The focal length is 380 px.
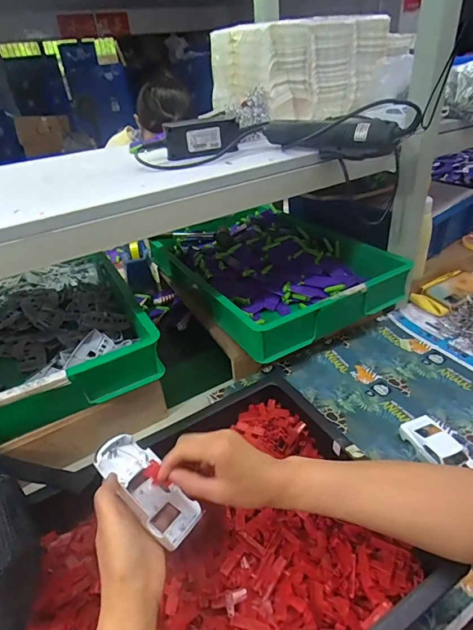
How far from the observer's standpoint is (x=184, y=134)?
1.947ft

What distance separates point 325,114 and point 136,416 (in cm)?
65.4

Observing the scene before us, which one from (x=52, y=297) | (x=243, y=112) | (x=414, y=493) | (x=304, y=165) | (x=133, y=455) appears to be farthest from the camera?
(x=52, y=297)

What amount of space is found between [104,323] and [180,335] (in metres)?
0.244

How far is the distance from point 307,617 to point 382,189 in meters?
0.895

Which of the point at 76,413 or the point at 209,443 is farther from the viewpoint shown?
the point at 76,413

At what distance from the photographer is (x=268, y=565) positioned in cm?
42.0

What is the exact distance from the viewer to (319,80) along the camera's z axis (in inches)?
28.04

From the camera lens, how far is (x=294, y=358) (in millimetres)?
719

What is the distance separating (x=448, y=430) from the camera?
1.910ft

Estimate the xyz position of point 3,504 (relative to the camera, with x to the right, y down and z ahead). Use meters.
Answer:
(-0.228, 0.185, 0.376)

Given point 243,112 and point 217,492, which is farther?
point 243,112

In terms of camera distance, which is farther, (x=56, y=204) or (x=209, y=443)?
(x=56, y=204)

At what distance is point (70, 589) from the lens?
1.351 ft

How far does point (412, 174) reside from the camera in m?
0.700

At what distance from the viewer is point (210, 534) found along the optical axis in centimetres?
44.3

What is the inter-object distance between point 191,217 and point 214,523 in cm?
38.4

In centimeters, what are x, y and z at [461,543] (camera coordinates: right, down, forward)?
(19.7, 20.0, 33.6)

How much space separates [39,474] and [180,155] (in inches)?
19.72

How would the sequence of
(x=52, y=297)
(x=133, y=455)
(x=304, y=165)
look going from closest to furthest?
(x=133, y=455), (x=304, y=165), (x=52, y=297)

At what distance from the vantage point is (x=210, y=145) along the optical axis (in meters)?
0.633

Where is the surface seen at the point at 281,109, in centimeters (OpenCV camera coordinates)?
(8.6, -38.9, 72.5)

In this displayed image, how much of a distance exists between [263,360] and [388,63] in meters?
0.596
